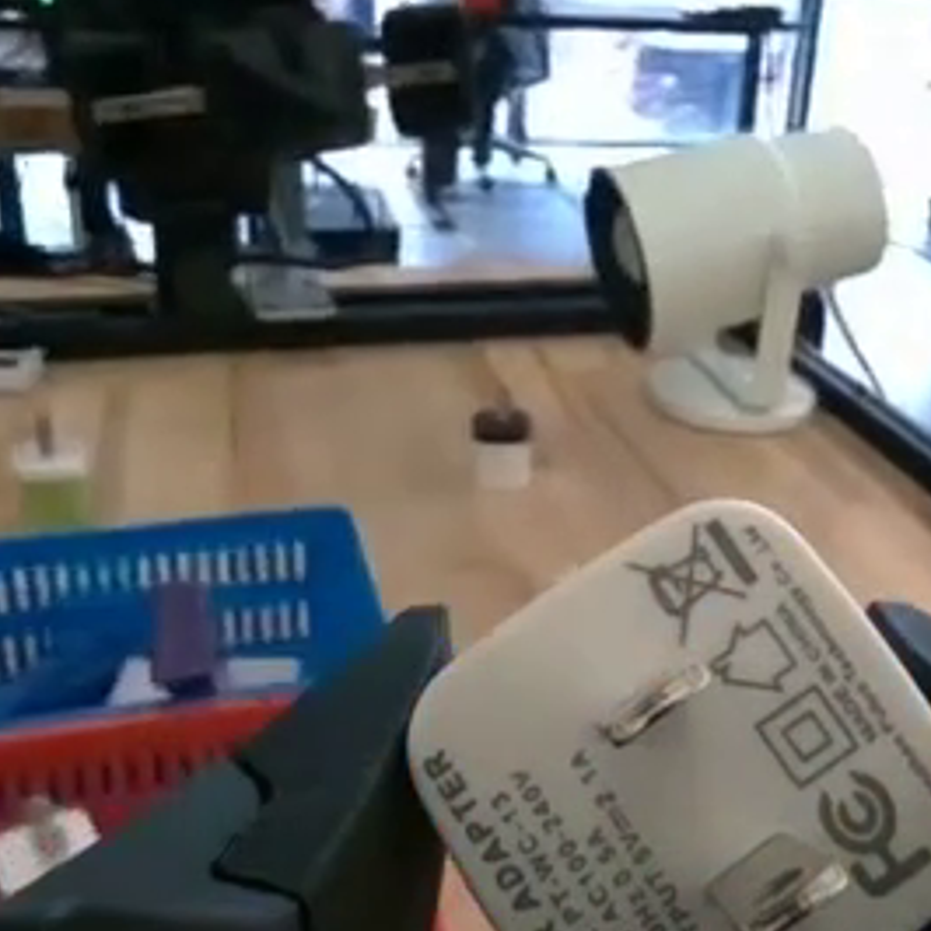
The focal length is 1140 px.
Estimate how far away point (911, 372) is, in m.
3.193
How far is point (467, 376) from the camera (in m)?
0.724
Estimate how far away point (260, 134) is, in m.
0.505
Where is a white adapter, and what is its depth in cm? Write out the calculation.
Location: (698, 782)
Opposite edges: (502, 930), (889, 652)
Size in pixels = sqrt((889 - 502)^2 + (930 - 652)^2) = 477 px
Physical size ≈ 3.3 cm
Depth = focal length * physical size / size in pixels = 1140 * 3.3 / 477 = 7.9 cm
